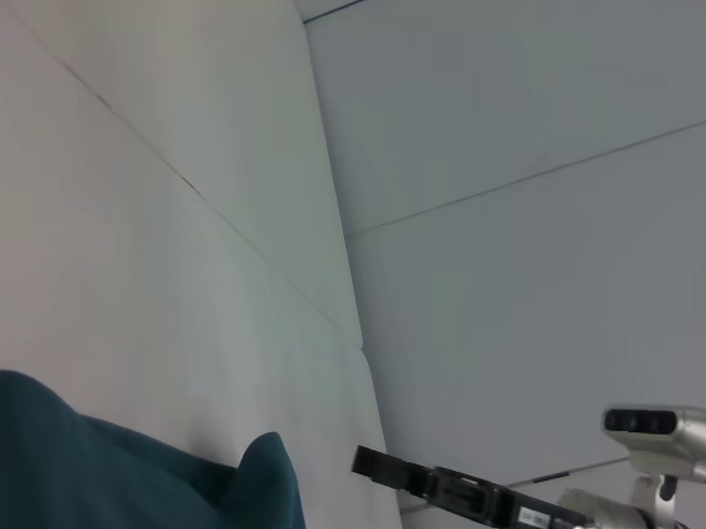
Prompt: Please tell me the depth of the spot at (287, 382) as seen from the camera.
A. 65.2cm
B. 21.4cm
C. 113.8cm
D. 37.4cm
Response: A.

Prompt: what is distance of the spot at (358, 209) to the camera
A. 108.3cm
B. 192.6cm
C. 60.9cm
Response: A.

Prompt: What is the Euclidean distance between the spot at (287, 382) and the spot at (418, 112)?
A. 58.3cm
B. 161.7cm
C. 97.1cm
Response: A.

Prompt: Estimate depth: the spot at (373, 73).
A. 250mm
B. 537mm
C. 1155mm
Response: C.

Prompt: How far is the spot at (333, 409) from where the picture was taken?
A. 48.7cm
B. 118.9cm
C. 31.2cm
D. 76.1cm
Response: D.

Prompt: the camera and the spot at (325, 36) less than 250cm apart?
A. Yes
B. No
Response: A.

